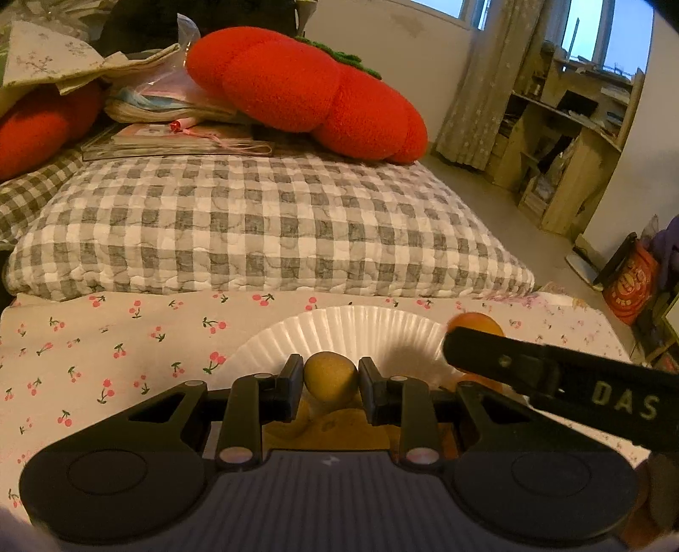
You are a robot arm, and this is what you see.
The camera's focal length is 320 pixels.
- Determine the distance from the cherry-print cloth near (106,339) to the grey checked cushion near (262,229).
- 6.2 in
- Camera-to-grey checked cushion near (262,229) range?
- 10.1 in
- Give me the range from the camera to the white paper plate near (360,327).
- 8.3 in
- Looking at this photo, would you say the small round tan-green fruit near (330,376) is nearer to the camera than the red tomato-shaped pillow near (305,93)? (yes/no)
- yes
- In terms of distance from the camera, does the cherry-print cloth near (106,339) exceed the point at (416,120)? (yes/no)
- no
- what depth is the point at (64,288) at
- 8.0 in
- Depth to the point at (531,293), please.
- 14.3 in
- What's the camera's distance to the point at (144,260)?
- 8.9 in
